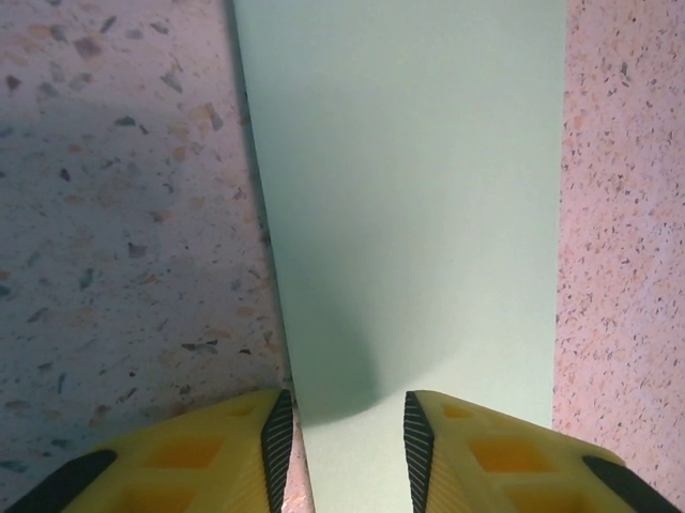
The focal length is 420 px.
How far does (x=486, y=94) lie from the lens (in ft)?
0.35

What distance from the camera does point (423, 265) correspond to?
107mm

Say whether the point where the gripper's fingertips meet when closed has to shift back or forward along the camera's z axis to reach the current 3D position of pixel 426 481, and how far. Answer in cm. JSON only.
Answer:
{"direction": "back", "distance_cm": 2.0}

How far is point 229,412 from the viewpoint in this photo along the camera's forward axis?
7.6 centimetres

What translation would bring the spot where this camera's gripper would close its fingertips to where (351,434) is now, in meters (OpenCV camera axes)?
(0.001, 0.011, 0.013)

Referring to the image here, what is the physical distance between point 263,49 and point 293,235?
0.118 feet

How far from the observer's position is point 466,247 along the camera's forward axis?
0.371 feet

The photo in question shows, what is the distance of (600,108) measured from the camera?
13.1cm

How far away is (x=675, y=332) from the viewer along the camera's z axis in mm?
190

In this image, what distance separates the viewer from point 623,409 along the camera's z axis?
179mm

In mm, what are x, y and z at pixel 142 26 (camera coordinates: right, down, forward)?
(-33, -38, 67)

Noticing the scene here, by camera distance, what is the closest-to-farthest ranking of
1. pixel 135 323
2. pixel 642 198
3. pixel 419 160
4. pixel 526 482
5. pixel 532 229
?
pixel 526 482 < pixel 135 323 < pixel 419 160 < pixel 532 229 < pixel 642 198

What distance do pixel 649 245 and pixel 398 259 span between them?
0.402 feet

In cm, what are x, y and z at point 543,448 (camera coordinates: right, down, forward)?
(3.1, 3.0, 6.3)

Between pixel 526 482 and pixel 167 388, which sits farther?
pixel 167 388

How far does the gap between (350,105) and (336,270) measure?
3.6 cm

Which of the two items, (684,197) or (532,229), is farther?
(684,197)

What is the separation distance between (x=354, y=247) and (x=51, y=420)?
0.217 ft

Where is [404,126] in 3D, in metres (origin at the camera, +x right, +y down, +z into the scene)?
(0.014, -0.030, 0.096)

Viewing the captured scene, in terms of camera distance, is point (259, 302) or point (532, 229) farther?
point (532, 229)

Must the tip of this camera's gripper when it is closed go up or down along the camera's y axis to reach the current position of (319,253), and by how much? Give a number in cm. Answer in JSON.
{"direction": "up", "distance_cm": 3.5}

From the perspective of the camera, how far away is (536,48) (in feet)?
0.37

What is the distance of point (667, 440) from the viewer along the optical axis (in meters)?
0.21

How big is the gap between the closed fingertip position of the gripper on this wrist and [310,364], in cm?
1.3

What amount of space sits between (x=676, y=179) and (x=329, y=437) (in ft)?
0.55

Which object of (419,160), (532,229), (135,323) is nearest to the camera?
(135,323)

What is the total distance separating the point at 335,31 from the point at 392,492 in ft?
0.39
